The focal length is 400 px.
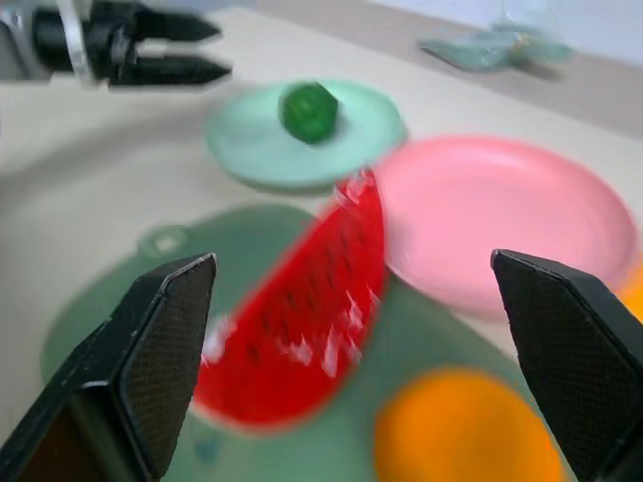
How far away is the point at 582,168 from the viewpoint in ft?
1.06

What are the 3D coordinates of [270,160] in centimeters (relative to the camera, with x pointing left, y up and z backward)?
(4.5, 7.9, -39.0)

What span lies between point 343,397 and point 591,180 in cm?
26.3

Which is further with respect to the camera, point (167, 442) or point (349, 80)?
point (349, 80)

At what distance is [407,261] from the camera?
283 mm

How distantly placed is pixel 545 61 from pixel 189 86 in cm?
47.5

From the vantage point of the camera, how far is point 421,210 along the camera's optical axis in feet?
1.05

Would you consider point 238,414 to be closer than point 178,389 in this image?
No

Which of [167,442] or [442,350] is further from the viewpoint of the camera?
[442,350]

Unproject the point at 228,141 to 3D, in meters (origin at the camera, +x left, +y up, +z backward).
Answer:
(0.092, 0.103, -0.413)

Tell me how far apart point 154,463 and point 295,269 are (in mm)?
129

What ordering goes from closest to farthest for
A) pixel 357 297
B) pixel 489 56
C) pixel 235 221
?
pixel 357 297 → pixel 235 221 → pixel 489 56

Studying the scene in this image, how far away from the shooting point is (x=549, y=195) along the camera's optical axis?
12.75 inches

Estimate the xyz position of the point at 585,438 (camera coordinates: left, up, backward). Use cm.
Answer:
(-4.6, -3.4, -6.7)

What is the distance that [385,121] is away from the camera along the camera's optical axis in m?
0.41

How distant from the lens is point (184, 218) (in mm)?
335

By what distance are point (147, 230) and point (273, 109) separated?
211 mm

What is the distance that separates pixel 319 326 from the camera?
0.667ft

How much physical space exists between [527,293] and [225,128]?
1.280 feet

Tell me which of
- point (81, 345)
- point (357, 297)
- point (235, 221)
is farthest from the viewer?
point (235, 221)

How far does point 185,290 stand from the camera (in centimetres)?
8.0

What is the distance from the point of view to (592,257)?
0.894 ft

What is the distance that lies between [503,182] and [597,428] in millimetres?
310
